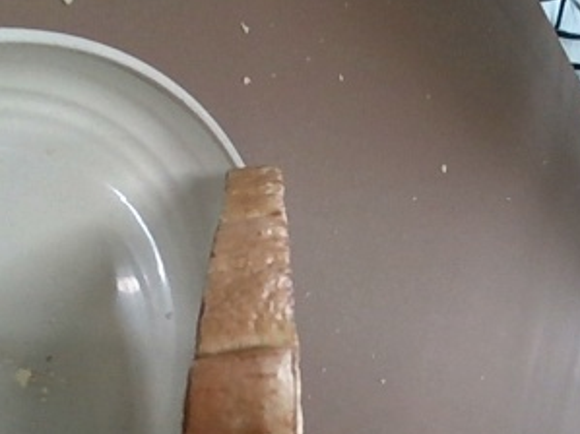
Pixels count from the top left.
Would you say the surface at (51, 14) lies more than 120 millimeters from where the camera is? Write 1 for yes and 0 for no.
1
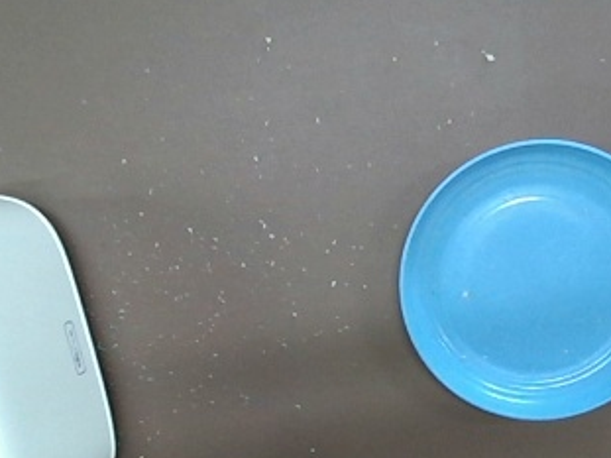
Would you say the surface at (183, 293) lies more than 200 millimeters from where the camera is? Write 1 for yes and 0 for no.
1
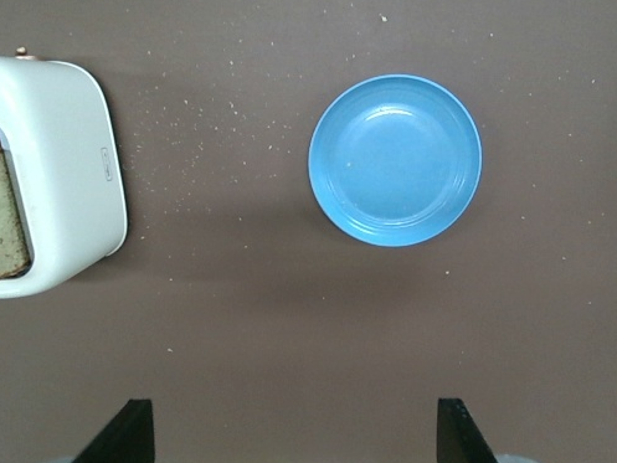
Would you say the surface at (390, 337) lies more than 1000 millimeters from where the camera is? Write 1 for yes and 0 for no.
0
